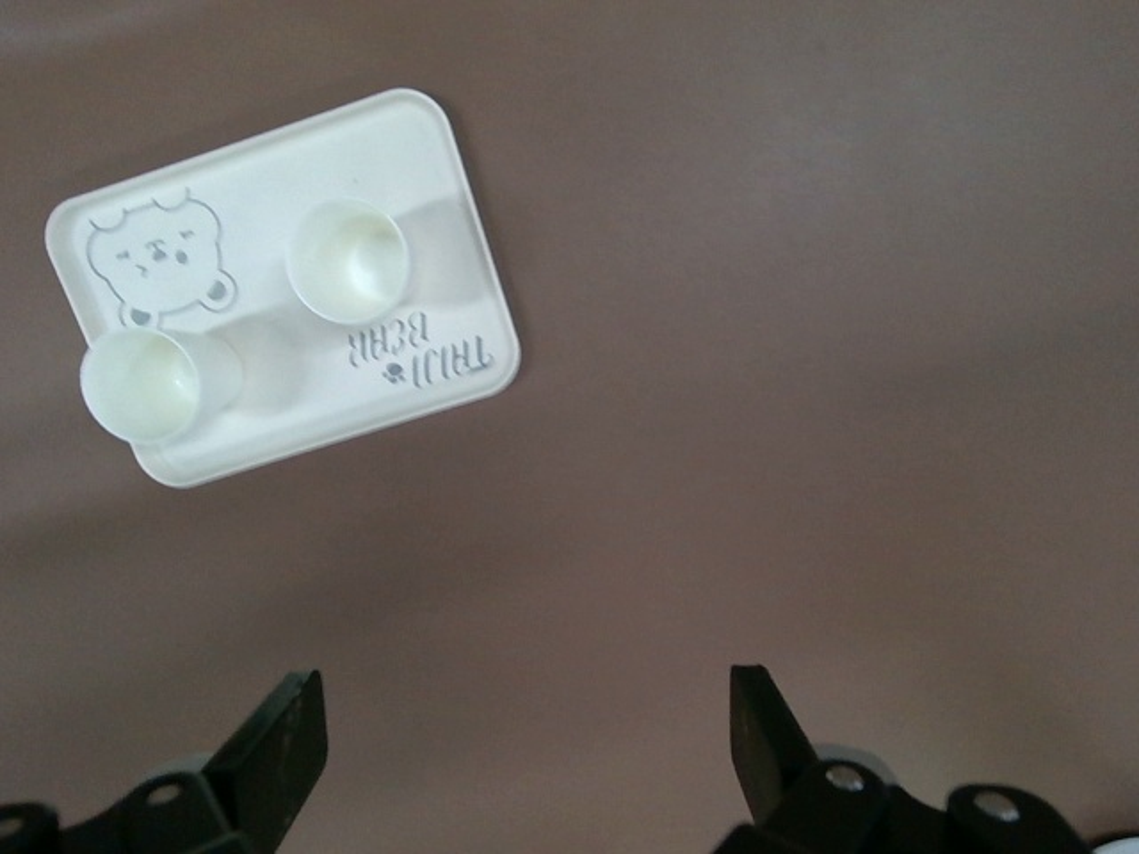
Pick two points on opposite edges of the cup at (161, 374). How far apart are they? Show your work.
Actual size: about 7.4 cm
Edge pixels: (161, 331), (161, 442)
Apparent size = 442 - 331 = 111 px
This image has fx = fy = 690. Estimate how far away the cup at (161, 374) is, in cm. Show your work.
Depth = focal length * actual size / apparent size = 690 * 7.4 / 111 = 46.0 cm
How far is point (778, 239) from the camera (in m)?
0.49
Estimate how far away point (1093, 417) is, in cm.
51.2
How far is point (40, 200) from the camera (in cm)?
49.9
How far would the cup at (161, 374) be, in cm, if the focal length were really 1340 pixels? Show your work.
Depth = focal length * actual size / apparent size = 1340 * 7.4 / 111 = 89.3 cm
